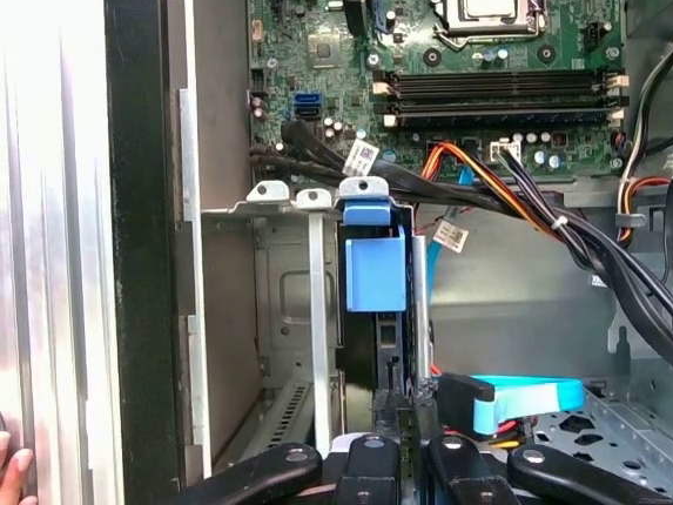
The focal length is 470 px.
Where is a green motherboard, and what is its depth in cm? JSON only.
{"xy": [307, 53], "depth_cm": 30.5}
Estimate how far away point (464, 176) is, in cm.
26.9
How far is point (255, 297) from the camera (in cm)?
31.8
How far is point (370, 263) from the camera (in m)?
0.165
